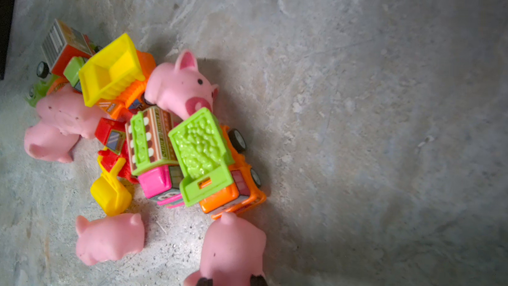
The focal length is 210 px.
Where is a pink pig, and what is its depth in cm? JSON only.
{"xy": [179, 89], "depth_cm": 10.1}
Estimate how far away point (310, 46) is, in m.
0.102
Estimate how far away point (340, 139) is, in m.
0.095
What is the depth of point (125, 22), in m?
0.163
